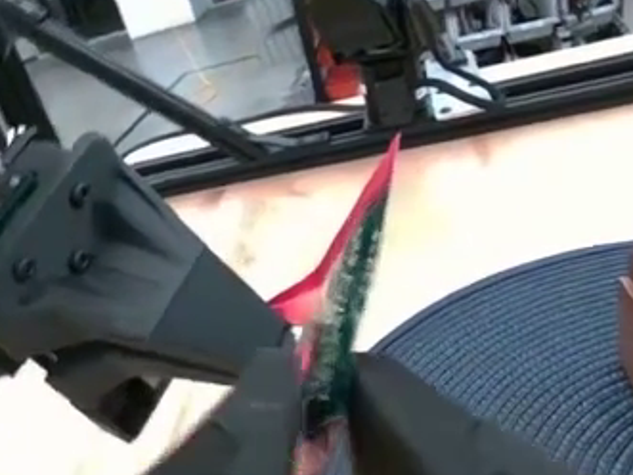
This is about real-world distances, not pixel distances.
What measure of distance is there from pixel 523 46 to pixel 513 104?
1669 millimetres

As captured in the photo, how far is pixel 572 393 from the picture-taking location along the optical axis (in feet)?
0.955

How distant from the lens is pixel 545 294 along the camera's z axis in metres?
0.355

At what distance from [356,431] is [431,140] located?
19.73 inches

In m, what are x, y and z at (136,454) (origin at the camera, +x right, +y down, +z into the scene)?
(-0.097, 0.117, 0.323)

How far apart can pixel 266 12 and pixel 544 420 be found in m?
2.425

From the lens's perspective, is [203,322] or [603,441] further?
[603,441]

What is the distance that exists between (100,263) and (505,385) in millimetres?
215

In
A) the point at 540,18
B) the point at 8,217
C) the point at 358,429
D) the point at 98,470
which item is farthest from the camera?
the point at 540,18

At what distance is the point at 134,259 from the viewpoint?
0.536ft

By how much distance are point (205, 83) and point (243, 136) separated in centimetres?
318.6

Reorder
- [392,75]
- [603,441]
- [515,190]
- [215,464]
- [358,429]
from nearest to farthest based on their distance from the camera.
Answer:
1. [215,464]
2. [358,429]
3. [603,441]
4. [515,190]
5. [392,75]

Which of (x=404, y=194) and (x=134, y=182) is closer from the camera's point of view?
(x=134, y=182)

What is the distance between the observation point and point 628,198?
0.420 m

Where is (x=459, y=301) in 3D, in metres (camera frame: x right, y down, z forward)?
(0.082, 0.038, 0.368)

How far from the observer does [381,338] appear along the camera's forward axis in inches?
14.05

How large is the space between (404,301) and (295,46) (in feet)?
7.527

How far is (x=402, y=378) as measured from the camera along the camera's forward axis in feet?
0.293

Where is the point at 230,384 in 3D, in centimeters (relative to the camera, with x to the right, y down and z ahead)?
(-2.4, 4.0, 16.7)

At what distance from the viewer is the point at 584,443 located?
0.267 metres

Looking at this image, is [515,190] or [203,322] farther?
[515,190]

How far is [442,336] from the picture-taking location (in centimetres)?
34.4

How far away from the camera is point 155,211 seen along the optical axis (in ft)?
0.547
